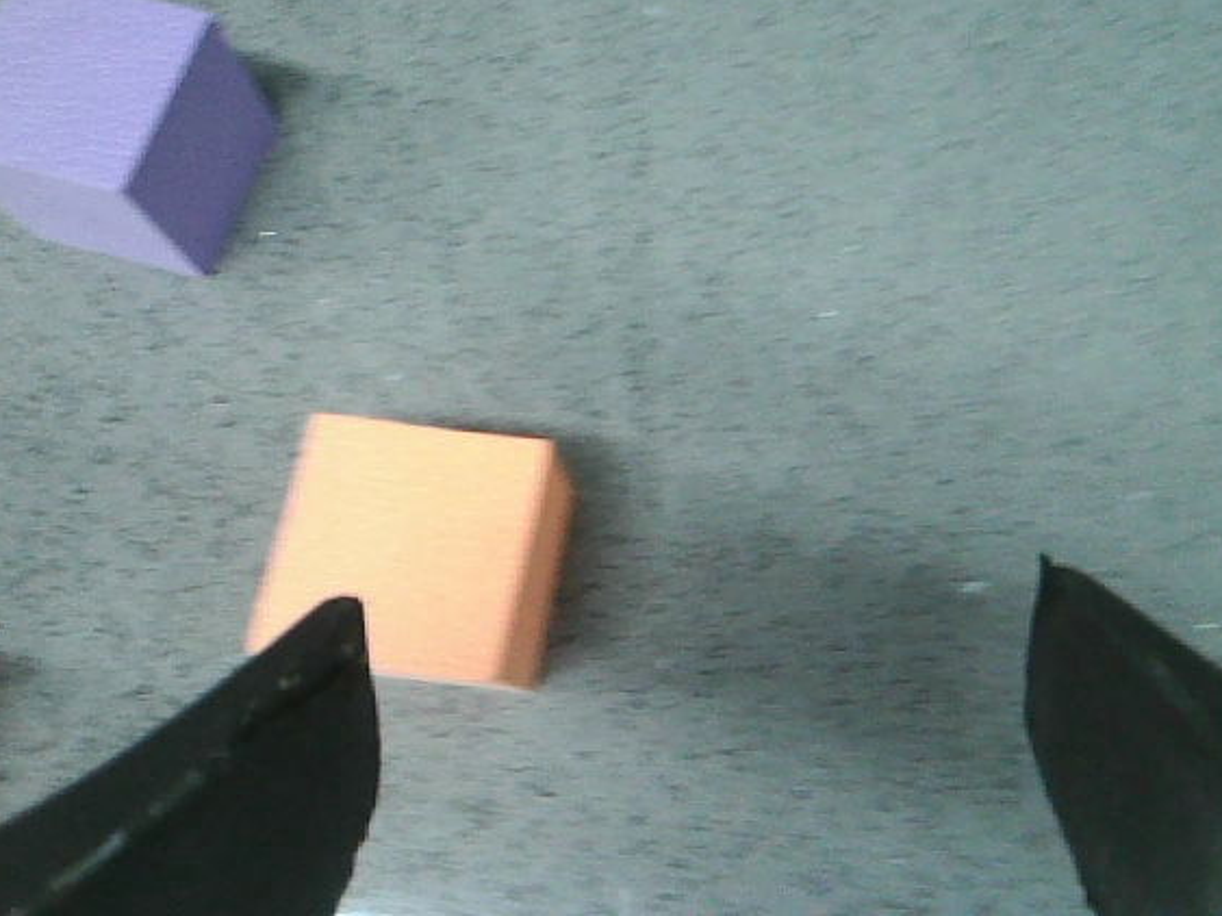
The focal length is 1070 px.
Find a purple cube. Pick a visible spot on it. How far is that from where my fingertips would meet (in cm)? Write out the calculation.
Where the fingertips would meet: at (708, 663), depth: about 11.7 cm
Purple cube: at (135, 133), depth: about 29.5 cm
Ahead = object depth - fingertip depth = 29.5 - 11.7 = 17.8 cm
Right of the fingertips: about -15.2 cm
Down from the fingertips: about -9.7 cm
Distance = sqrt(ahead^2 + right^2 + down^2) = sqrt(17.8^2 + (-15.2)^2 + (-9.7)^2) = 25.3 cm
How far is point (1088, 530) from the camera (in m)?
0.325
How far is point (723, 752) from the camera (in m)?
0.302
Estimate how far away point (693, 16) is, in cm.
38.4
